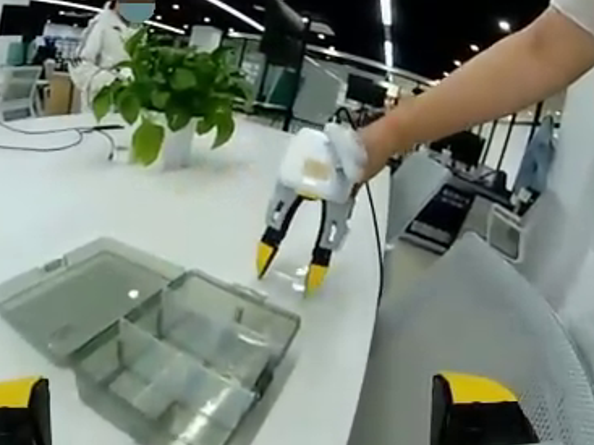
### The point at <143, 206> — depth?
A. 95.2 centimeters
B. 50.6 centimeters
B

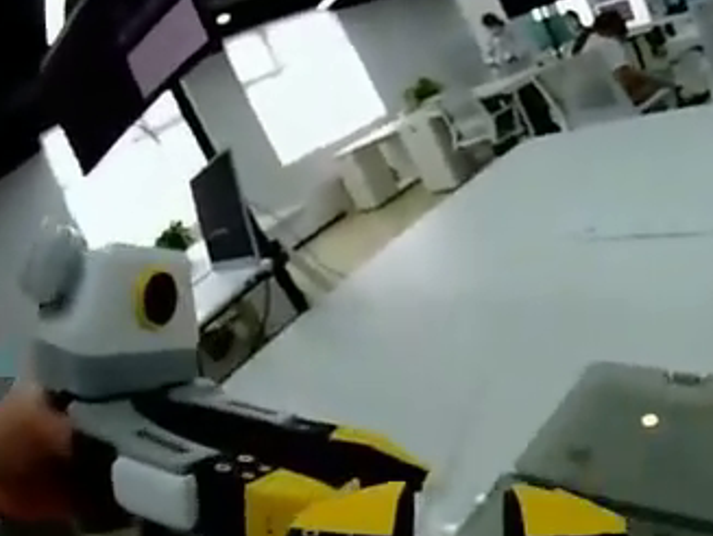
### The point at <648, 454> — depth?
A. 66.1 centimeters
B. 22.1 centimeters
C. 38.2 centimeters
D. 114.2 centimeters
B

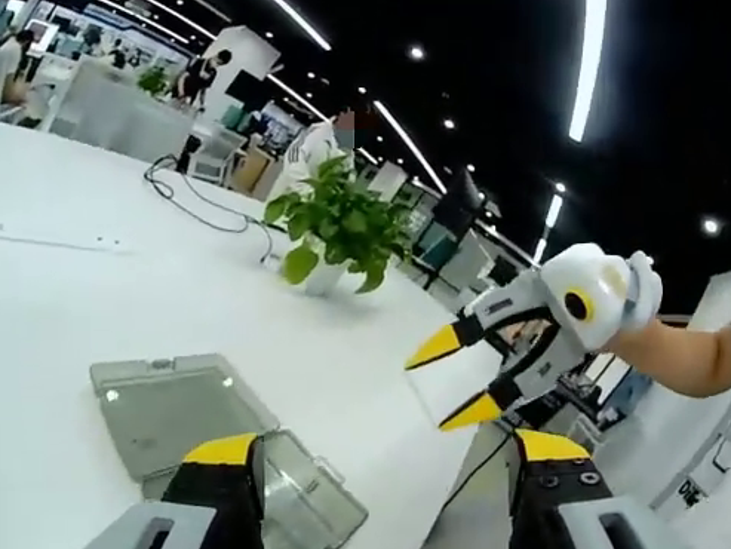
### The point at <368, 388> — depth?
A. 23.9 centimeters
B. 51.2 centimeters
B

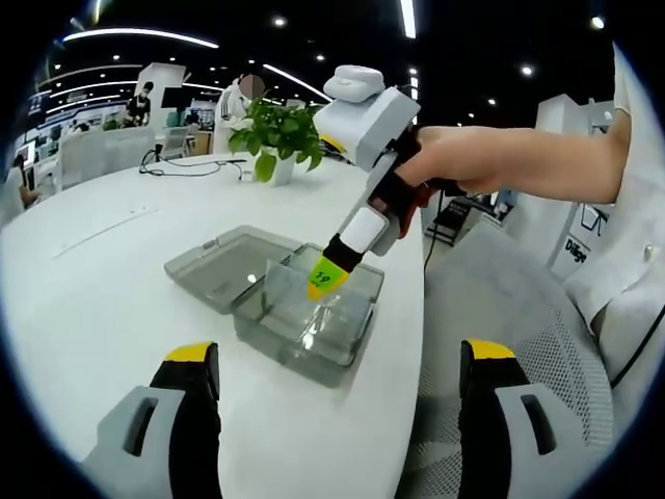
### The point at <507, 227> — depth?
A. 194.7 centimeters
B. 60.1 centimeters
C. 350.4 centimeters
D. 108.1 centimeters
A

